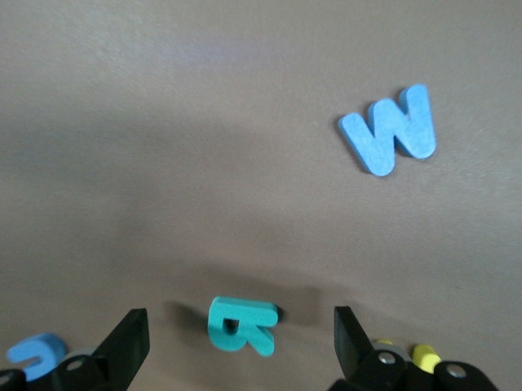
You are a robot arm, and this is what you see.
[request] the depth at the blue letter seen at <410, 128>?
[reply] Approximately 0.138 m
[request] Gripper needs to go left or right to reach the blue letter seen at <410, 128>?
[reply] Right
